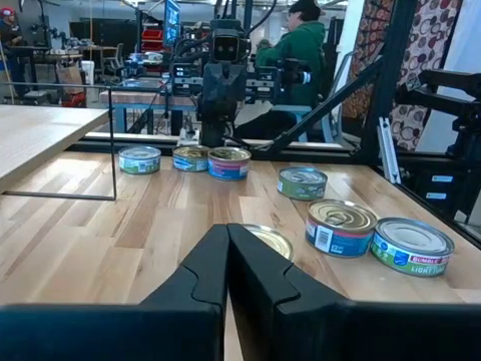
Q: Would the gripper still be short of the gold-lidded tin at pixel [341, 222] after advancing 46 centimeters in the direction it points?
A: no
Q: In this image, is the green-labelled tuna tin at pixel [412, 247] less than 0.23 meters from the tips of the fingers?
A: no
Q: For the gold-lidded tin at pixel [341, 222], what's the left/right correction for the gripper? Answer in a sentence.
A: To line the gripper up with the gold-lidded tin at pixel [341, 222], it needs to move 16.7 centimeters to the right.
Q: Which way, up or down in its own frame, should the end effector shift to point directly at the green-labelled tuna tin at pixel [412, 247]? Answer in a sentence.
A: To aim directly at the green-labelled tuna tin at pixel [412, 247], the end effector must shift, in its own frame, down.
